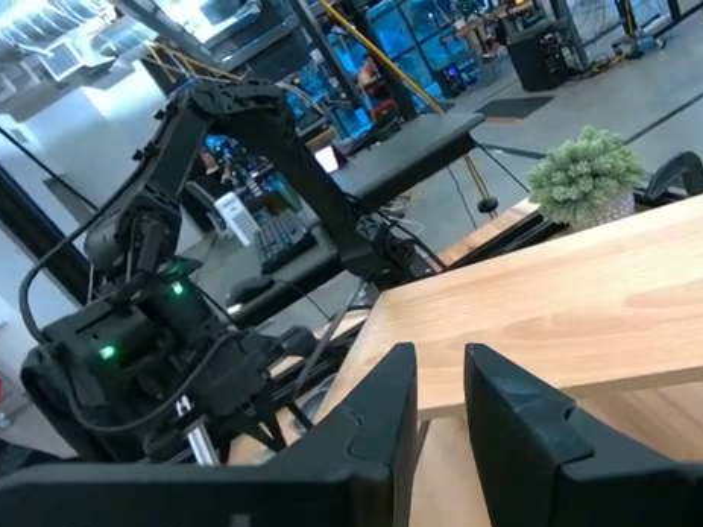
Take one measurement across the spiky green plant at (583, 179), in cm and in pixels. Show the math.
True span: about 10.2 cm
Edge pixels: (560, 147), (603, 206)
Span in the image = sqrt((603 - 560)^2 + (206 - 147)^2) = 73 px
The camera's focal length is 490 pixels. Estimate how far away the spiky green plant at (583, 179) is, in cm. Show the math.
Distance = focal length * true span / span in the image = 490 * 10.2 / 73 = 68.5 cm
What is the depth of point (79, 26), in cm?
385.9
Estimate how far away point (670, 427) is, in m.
0.413
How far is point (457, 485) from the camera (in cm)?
47.8
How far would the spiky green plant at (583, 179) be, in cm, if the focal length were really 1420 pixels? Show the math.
Distance = focal length * true span / span in the image = 1420 * 10.2 / 73 = 198.4 cm
